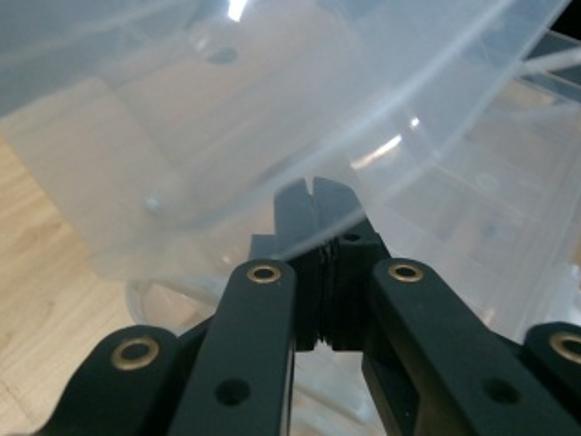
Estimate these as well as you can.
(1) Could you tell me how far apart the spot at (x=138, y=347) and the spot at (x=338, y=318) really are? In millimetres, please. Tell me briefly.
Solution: The distance from the spot at (x=138, y=347) to the spot at (x=338, y=318) is 46 millimetres.
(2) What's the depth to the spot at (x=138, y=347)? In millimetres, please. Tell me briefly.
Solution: Measured from the camera, the spot at (x=138, y=347) is 62 millimetres away.
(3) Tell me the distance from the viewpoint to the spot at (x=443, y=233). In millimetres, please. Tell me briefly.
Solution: The spot at (x=443, y=233) appears at a camera distance of 370 millimetres.
